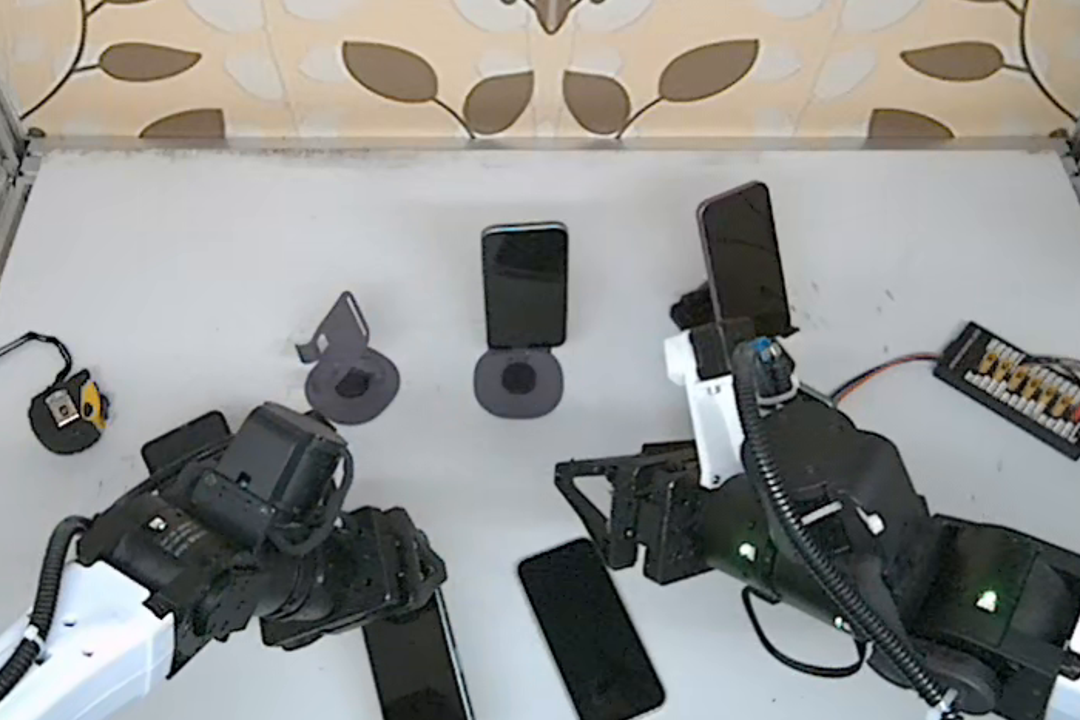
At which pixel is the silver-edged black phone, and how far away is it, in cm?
(610, 677), 85.6 cm
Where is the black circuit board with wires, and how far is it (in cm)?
(1019, 384), 101.7 cm
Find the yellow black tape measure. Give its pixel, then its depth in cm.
(79, 409), 98.9 cm
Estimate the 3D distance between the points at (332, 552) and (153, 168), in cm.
64.5
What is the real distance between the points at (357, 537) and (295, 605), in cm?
6.5
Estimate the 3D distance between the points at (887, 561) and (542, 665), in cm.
41.3
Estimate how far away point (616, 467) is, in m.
0.639
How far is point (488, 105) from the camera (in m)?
1.230
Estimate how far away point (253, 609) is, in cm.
62.0
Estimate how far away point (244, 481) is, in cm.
63.7
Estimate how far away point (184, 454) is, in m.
0.879
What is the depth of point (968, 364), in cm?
102.8
